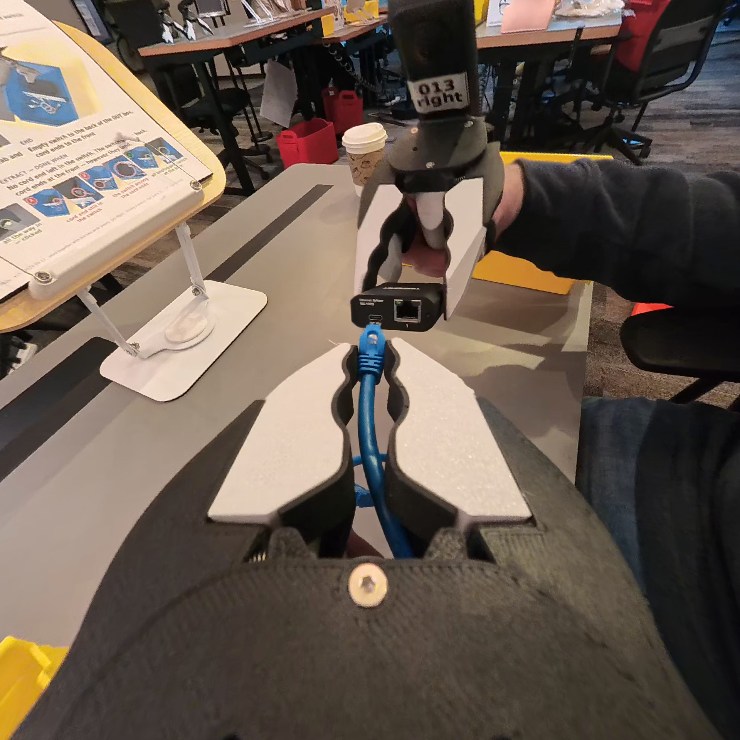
Can you estimate how far the paper cup @ <364, 154> is from the switch @ <396, 306>, in centimeters? No need to be exact. Digits only. -> 58
Can you estimate how far the white stand @ <180, 320> is from the spot at pixel <64, 572>, in centimeters? No need to be exact. Digits only. -> 33
Can you estimate how far the spot at pixel <313, 128> is from the yellow bin @ <520, 272>, in centimeters? No need to be exact. Digits only. -> 300
Can you estimate how far the spot at pixel <394, 31> is from the spot at pixel <177, 44>, in centimeters? No need to be exact. Digits only. -> 261
Can you estimate how far the spot at pixel <133, 86> is from the spot at pixel <527, 693>, in centimeters? No need to be exact. Digits only. -> 60
farther from camera: the paper cup @ <364, 154> than the switch @ <396, 306>? (yes/no) -> Yes
Camera-to-yellow bin @ <520, 272> range, in centimeters? No need to be exact. Digits only. -> 44
